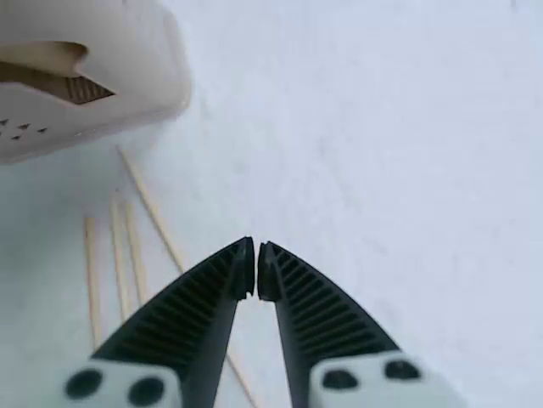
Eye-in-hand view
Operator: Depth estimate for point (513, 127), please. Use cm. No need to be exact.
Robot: about 24 centimeters
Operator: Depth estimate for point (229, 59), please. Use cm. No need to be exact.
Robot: about 25 centimeters
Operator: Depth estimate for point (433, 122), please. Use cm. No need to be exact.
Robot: about 25 centimeters
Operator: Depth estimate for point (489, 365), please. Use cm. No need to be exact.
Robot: about 25 centimeters
